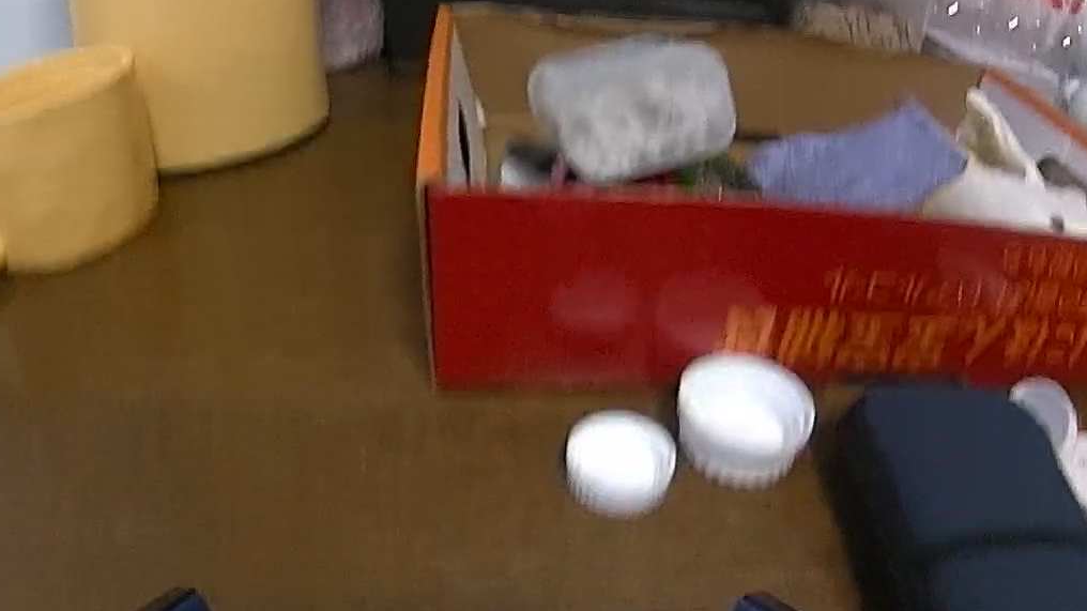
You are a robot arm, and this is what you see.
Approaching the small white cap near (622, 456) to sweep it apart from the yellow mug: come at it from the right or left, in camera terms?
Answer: left
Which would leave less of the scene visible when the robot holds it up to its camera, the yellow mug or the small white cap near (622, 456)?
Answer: the yellow mug
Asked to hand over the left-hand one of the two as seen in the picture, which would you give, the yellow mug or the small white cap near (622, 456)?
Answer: the yellow mug
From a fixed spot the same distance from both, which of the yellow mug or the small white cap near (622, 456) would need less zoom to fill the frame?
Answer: the yellow mug
